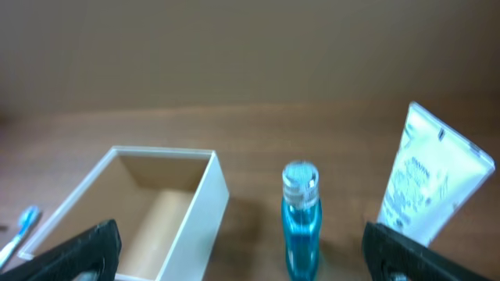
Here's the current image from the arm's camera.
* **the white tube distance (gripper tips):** 17.4 cm
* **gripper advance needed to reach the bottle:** 10.6 cm
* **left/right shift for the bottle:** 4.6 cm right
